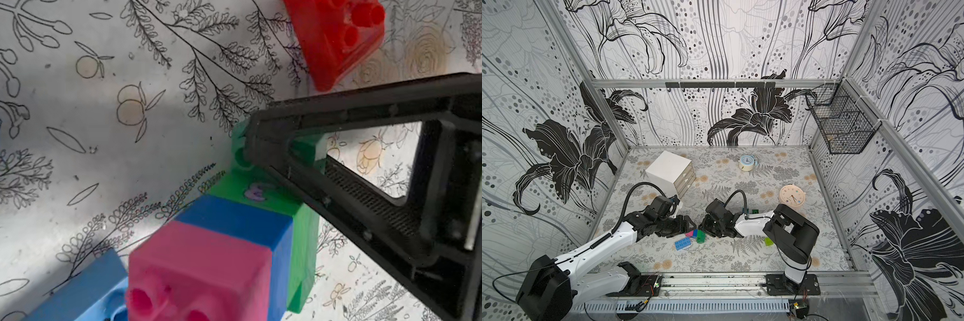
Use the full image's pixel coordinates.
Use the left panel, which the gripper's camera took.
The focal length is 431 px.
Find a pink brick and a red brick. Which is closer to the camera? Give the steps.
Pink brick: pixel (198, 313), depth ≈ 10.3 cm
Red brick: pixel (335, 14), depth ≈ 16.8 cm
Depths: 10.3 < 16.8
Closer: pink brick
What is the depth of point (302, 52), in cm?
18.4
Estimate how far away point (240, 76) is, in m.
0.170
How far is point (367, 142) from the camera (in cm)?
21.9
